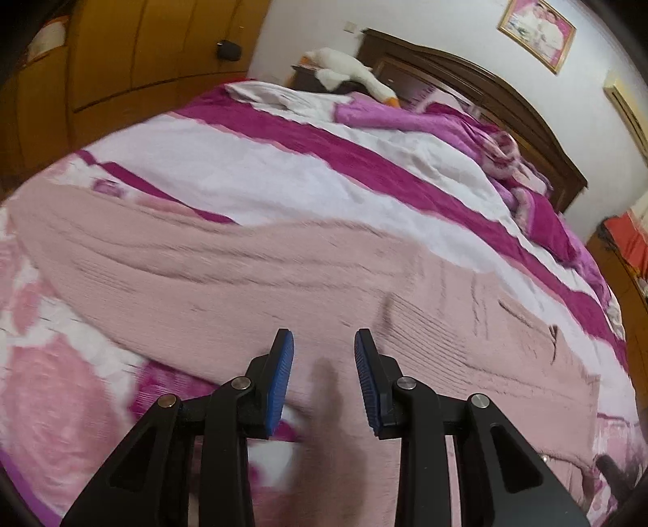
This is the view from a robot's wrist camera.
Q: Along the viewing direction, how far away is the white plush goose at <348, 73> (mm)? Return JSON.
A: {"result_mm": 1226}
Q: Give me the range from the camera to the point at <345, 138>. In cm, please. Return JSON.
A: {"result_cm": 44.6}
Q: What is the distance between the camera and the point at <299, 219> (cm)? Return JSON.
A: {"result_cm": 21.3}
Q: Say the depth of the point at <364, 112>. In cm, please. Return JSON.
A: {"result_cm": 51.0}
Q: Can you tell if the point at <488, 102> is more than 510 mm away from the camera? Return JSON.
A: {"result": true}
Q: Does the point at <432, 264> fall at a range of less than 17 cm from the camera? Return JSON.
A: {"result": false}
